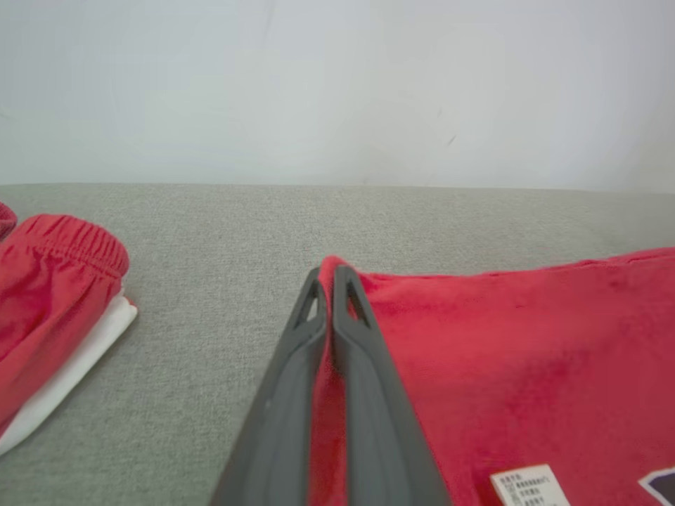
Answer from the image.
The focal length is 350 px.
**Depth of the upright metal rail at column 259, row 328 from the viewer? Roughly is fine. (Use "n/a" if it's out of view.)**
n/a

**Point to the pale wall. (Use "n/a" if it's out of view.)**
column 325, row 84

